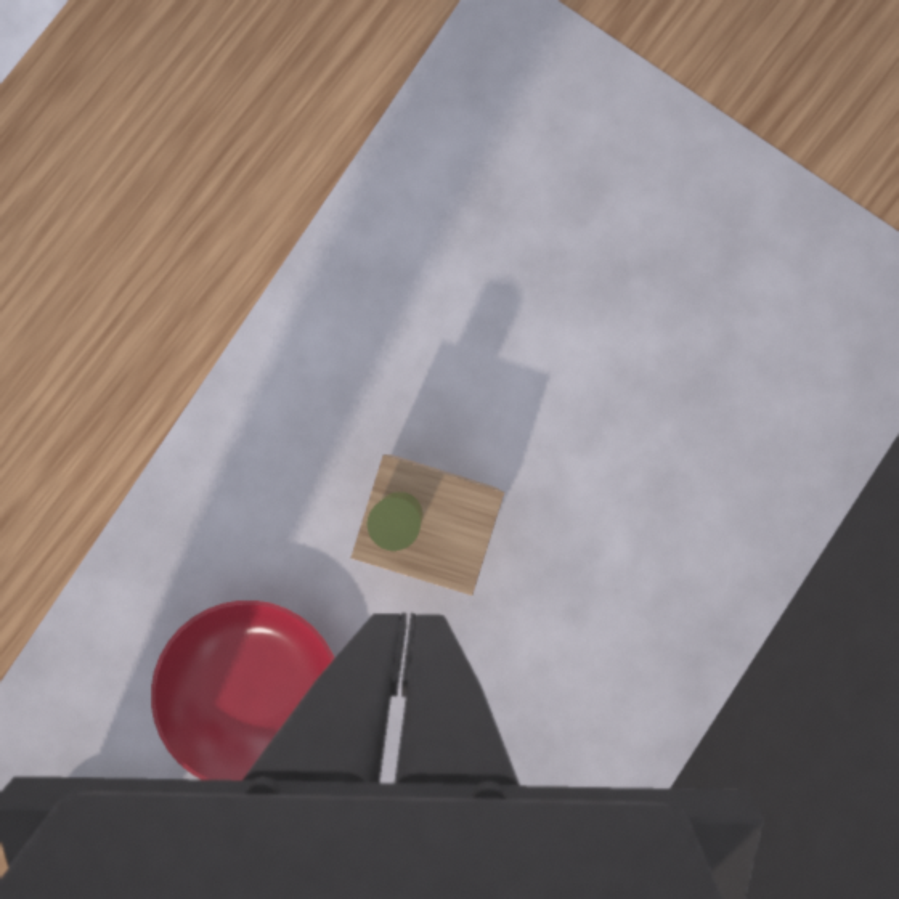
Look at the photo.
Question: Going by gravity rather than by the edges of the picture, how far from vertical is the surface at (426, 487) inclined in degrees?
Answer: 90

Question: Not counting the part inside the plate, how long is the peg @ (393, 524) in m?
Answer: 0.045

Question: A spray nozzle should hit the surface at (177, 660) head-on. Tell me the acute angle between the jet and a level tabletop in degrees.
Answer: 41

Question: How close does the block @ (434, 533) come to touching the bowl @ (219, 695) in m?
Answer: 0.057

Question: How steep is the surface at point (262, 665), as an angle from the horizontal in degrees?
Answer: 0

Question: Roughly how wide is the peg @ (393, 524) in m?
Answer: 0.028

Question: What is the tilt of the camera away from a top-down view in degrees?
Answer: 1

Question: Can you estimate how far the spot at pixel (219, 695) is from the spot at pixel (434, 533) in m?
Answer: 0.199

